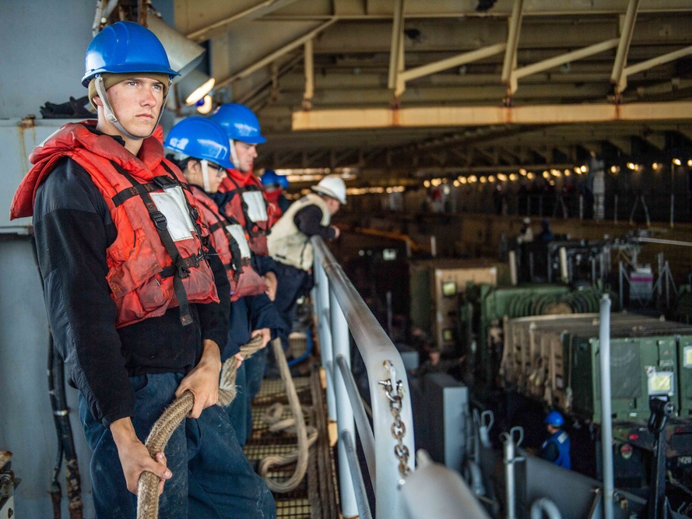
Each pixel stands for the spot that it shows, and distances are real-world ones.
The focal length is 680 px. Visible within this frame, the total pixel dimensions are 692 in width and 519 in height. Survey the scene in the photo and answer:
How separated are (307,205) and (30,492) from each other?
2975mm

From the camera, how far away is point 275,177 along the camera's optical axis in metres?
10.3

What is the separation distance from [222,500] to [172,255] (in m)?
0.90

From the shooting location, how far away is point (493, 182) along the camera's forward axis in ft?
111

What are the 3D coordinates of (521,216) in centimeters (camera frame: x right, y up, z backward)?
(705, 172, -2746)

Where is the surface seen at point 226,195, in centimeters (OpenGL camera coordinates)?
(-69, 37, -393)

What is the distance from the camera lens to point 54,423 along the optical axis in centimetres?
365

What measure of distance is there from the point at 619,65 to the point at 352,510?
7.56m

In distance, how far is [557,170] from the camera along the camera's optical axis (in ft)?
91.4

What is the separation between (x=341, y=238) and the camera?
26.9 m

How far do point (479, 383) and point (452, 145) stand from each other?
10881 millimetres

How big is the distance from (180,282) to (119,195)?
32cm

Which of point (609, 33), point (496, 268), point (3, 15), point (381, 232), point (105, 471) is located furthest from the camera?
point (381, 232)

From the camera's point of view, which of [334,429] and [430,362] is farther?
[430,362]

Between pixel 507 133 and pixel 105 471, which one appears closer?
pixel 105 471

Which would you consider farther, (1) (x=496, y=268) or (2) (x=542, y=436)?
(1) (x=496, y=268)

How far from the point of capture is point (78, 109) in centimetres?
346

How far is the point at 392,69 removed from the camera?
8564mm

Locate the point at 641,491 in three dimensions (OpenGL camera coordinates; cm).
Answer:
(387, -304, -899)

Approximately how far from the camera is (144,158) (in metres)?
2.23

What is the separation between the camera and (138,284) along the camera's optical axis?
2.00 metres

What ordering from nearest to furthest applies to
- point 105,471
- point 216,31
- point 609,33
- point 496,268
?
1. point 105,471
2. point 216,31
3. point 609,33
4. point 496,268

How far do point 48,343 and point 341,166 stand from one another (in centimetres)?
2317
